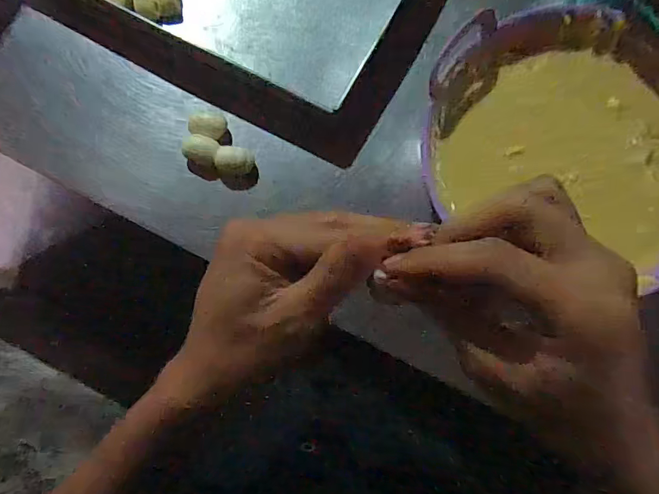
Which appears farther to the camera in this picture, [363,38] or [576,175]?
[363,38]

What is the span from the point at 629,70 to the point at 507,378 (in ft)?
1.400

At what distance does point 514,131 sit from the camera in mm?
483

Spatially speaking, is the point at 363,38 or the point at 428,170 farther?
the point at 363,38

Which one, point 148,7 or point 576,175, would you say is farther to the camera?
point 148,7

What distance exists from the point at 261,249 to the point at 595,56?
0.453 metres

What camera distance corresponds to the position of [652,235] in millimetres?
465

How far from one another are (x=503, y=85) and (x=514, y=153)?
0.240 feet

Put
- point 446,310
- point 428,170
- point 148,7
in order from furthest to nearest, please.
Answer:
point 148,7, point 428,170, point 446,310

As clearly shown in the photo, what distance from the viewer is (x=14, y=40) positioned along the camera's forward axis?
58.6cm

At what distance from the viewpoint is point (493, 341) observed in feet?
0.667

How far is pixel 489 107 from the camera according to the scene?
48.1 centimetres

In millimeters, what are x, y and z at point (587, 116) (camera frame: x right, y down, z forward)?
(258, -133, 484)

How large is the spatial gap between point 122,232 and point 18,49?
0.308m

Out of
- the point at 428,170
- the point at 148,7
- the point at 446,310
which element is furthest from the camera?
the point at 148,7

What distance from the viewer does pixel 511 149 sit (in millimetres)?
475

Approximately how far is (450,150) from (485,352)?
306mm

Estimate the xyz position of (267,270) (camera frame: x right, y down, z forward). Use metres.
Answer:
(-0.031, 0.012, 0.206)

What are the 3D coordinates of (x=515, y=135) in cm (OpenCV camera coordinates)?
(19.0, -11.5, 48.4)

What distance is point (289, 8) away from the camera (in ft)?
1.900

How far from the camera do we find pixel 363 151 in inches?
21.63

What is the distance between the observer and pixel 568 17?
476mm

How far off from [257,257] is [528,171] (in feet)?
1.213
